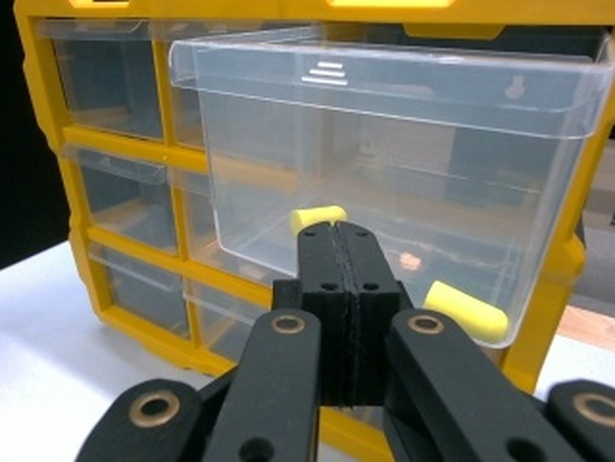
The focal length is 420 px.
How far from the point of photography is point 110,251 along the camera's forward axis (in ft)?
1.236

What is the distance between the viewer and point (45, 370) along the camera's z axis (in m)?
0.386

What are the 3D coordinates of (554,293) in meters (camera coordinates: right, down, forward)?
(0.116, 0.029, 0.199)

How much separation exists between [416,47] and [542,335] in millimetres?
153

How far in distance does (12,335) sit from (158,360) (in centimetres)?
16.7

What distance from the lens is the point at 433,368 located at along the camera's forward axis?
2.48 inches

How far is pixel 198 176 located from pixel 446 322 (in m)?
0.237

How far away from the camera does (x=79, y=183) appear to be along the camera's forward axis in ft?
1.194

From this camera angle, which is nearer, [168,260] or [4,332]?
[168,260]

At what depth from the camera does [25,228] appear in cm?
125.6

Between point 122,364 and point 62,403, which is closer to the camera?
point 62,403

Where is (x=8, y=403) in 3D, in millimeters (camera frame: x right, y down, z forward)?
(-260, 149, 353)

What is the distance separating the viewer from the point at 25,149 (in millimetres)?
1217

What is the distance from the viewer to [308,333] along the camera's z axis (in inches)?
2.77

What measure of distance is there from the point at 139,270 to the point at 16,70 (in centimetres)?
116.1

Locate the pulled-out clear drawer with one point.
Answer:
[391,181]

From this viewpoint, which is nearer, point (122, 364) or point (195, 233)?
point (195, 233)

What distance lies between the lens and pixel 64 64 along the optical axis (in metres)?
0.320
